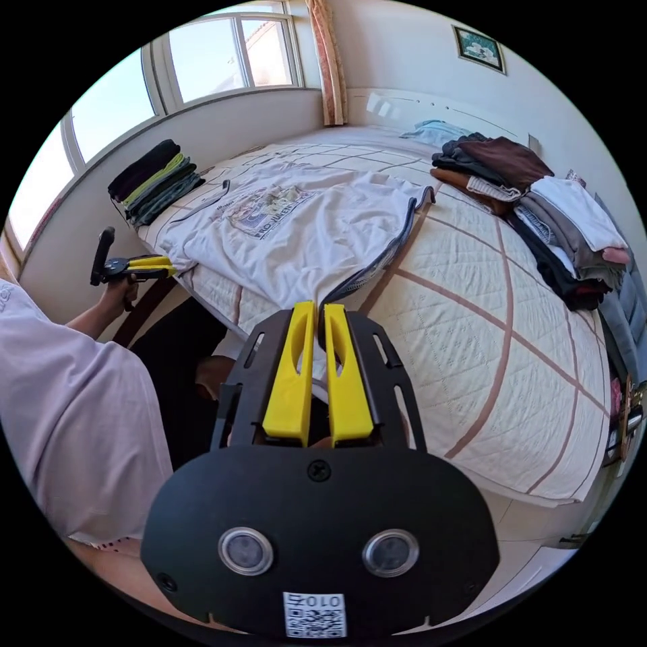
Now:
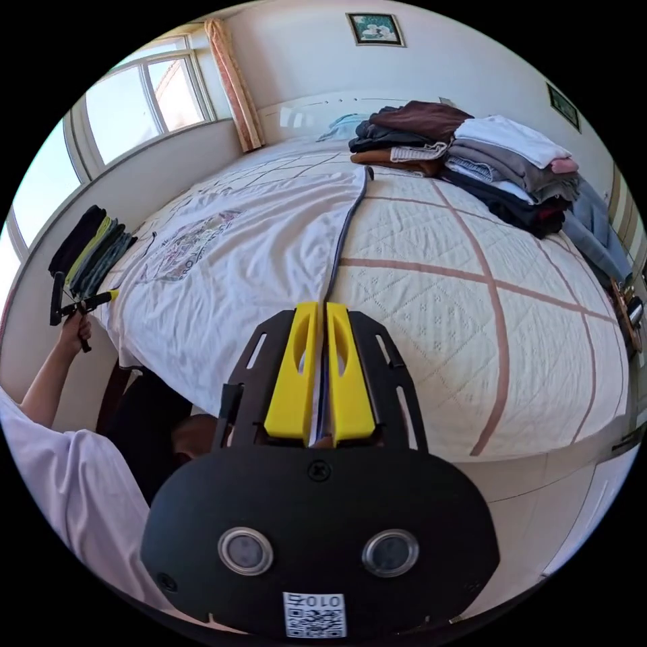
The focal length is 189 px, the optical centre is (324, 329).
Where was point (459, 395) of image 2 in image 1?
[452, 403]
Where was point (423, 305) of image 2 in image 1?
[450, 329]
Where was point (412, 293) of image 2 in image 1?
[446, 317]
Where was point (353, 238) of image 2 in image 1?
[414, 255]
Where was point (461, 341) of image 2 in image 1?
[468, 365]
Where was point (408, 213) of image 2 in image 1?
[465, 248]
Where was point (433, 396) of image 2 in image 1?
[434, 396]
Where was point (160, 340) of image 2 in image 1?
[224, 284]
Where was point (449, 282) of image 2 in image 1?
[476, 319]
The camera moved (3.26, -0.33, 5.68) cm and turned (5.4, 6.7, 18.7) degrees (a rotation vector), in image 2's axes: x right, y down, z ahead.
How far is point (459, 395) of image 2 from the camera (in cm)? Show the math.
Match in image 1: (452, 403)
Lens distortion: too large to triangulate
Estimated depth ≈ 13.5 cm
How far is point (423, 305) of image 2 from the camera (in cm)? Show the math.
Match in image 1: (450, 329)
Lens distortion: too large to triangulate
Estimated depth ≈ 17.1 cm
